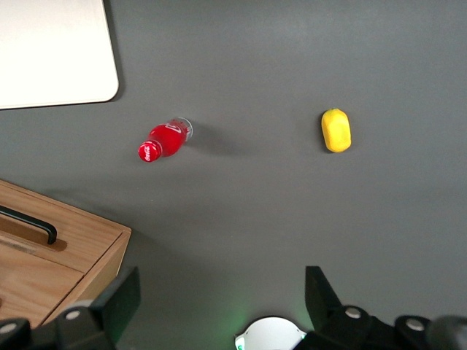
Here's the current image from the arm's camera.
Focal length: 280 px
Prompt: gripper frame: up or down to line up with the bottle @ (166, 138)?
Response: up

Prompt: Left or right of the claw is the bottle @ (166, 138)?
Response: left

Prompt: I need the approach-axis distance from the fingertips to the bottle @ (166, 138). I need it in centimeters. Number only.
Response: 27.2

